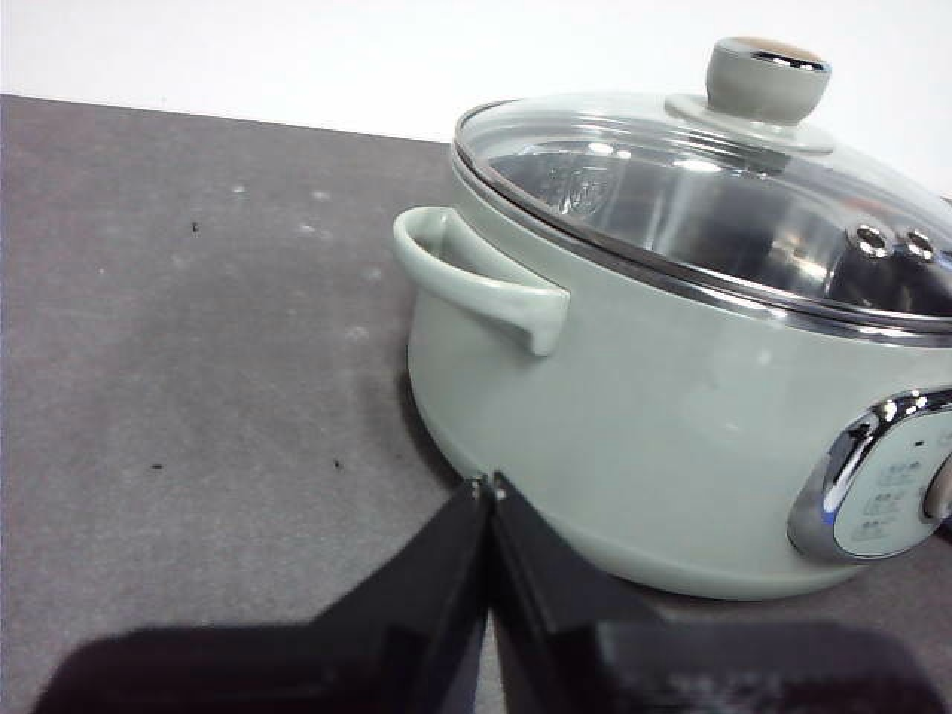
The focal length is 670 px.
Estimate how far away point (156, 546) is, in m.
0.262
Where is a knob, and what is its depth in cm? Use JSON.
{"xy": [762, 81], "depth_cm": 25.3}
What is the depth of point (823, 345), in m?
0.205
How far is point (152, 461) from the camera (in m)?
0.296
